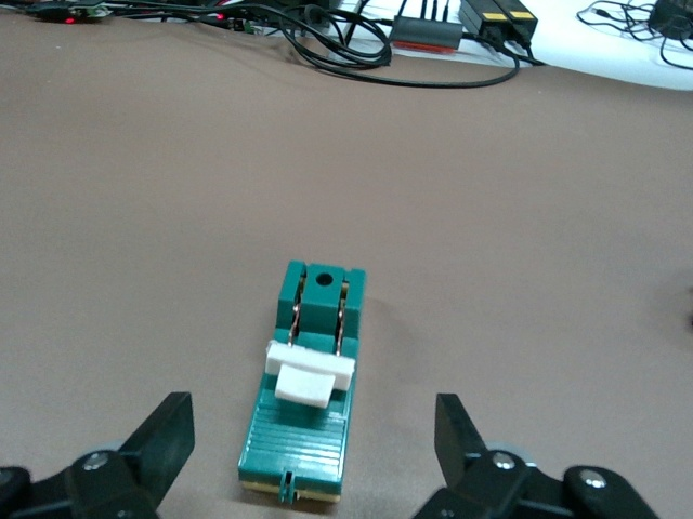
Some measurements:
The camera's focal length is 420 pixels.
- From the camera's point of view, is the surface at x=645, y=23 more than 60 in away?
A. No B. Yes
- A. No
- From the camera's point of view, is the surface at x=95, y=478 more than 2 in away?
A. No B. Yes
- B. Yes
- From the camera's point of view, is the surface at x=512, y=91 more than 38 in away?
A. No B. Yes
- A. No
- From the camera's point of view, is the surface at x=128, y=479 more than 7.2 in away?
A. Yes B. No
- B. No
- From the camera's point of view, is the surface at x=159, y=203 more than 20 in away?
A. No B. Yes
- A. No
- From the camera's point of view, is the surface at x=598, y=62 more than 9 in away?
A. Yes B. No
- A. Yes
